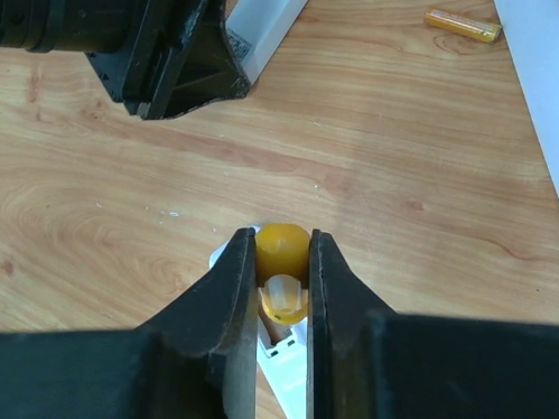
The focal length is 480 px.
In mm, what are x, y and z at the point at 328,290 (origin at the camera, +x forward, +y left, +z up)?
(96, -10, -16)

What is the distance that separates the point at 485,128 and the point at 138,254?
0.26 metres

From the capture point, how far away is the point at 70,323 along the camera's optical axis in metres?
0.40

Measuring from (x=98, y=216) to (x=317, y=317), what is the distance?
347mm

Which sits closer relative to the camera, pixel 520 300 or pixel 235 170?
pixel 520 300

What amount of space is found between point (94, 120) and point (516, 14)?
323mm

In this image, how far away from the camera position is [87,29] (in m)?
0.21

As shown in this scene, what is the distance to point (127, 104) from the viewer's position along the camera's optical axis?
24.6cm

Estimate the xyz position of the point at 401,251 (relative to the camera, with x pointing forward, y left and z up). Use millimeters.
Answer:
(281, -71, -24)

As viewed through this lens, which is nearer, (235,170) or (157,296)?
(235,170)

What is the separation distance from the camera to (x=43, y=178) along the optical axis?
430 mm

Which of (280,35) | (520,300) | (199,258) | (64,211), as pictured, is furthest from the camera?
(64,211)

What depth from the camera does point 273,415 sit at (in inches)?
12.33

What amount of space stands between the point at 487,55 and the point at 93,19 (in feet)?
0.68

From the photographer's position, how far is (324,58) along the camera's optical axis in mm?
309

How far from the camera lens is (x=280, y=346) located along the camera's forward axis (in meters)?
0.29

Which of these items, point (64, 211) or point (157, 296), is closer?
point (157, 296)

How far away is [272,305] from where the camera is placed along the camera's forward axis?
5.41 inches

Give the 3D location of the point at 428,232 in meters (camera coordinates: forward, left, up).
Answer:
(0.274, -0.085, -0.013)

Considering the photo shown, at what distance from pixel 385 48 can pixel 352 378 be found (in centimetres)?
27.6

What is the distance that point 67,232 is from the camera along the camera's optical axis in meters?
0.41

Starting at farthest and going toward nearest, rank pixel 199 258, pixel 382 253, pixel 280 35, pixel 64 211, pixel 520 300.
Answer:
1. pixel 64 211
2. pixel 199 258
3. pixel 280 35
4. pixel 382 253
5. pixel 520 300

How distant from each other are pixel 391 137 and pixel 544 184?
8.6 cm
